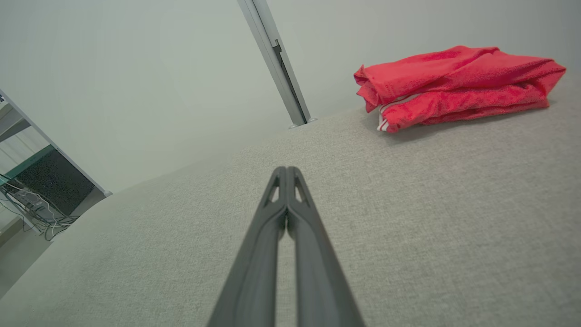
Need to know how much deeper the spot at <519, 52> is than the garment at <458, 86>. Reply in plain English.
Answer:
333 mm more distance.
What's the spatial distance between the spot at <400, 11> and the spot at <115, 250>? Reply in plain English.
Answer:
The distance is about 795 mm.
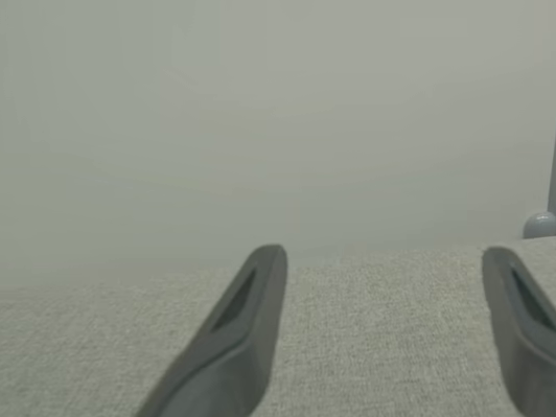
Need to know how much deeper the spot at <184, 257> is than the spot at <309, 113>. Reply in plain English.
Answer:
87 mm more distance.
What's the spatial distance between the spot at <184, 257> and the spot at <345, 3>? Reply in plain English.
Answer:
The distance is about 337 mm.
